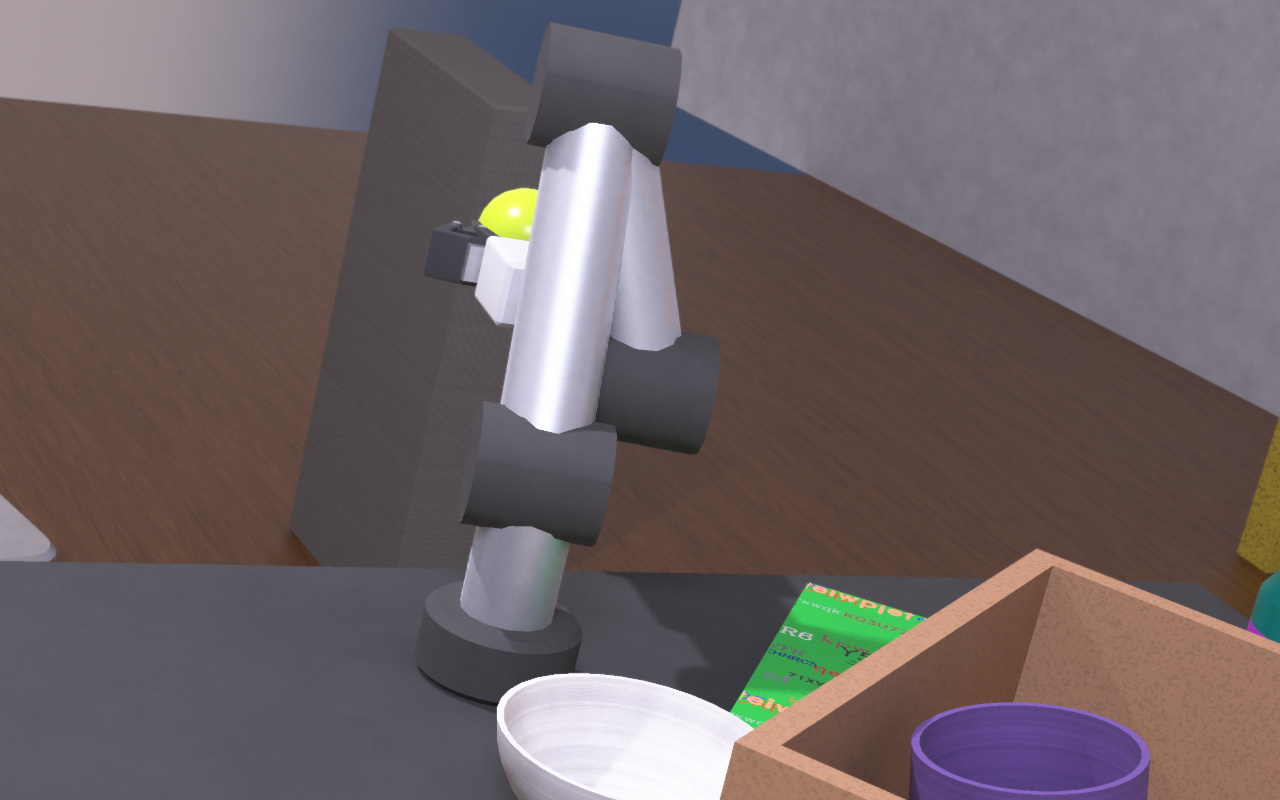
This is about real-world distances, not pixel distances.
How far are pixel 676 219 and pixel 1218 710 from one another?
4.611 metres

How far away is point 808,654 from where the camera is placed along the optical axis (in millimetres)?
1484

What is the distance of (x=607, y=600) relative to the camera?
61.86 inches

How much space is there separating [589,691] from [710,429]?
330.5 centimetres

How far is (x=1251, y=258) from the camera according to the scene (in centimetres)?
550.1

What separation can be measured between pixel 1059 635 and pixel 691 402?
0.248 m

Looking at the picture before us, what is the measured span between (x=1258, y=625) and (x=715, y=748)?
29.6 cm

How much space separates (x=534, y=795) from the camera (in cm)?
126.2

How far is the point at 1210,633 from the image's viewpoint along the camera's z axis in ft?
4.069

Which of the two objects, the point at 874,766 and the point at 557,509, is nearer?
the point at 874,766

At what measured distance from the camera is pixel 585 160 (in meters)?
1.411

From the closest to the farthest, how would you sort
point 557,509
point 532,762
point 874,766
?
1. point 874,766
2. point 532,762
3. point 557,509

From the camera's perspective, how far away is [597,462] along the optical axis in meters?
1.391

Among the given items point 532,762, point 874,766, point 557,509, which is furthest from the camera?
point 557,509

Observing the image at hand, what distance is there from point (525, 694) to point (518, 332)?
0.608ft

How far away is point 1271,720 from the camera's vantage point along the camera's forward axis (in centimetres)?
123.5

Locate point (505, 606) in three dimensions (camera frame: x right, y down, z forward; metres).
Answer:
(-0.064, 0.099, 1.412)

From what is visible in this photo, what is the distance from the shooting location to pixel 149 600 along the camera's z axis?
144.0 cm

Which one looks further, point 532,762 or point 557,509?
point 557,509

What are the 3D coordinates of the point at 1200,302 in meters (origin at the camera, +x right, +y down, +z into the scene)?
(1.063, -0.185, 5.599)

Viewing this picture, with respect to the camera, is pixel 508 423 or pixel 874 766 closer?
pixel 874 766

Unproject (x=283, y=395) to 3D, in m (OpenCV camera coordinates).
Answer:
(-0.527, -0.007, 4.360)

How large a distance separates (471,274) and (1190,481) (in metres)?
3.509
